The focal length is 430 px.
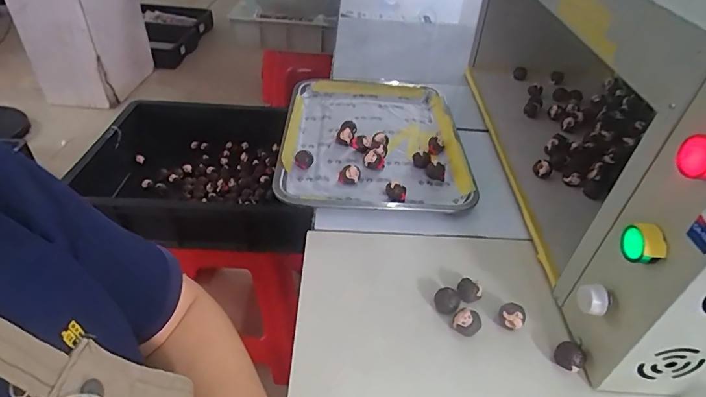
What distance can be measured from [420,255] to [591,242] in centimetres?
17.4

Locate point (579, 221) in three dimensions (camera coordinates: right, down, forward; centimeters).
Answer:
(31.8, 3.2, 60.7)

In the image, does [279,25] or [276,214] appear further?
[279,25]

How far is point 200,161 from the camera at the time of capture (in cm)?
107.3

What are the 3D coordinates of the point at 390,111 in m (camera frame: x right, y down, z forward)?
(0.065, -0.150, 0.745)

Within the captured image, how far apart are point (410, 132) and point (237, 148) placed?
579mm

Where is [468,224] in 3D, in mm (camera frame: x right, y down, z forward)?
(143, 32, 535)

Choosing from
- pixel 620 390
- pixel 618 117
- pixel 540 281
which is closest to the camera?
pixel 620 390

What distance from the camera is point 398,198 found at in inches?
21.64

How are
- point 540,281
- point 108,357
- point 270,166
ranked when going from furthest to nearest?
point 270,166 > point 540,281 > point 108,357

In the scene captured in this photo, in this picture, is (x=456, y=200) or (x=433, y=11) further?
(x=433, y=11)

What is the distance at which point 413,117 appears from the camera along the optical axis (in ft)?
2.42

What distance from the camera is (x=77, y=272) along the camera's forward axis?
9.15 inches

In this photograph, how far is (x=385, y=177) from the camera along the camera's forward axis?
0.60 meters

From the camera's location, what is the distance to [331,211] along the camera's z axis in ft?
1.72

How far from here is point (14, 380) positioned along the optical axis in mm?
187

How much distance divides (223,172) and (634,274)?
0.91 m

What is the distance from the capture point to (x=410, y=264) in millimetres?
485

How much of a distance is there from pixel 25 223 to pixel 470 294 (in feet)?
1.21

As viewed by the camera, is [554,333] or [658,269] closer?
[658,269]

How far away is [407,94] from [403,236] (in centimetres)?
37.4

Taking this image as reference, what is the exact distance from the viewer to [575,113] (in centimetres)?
72.7

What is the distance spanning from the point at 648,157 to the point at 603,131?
1.305 ft
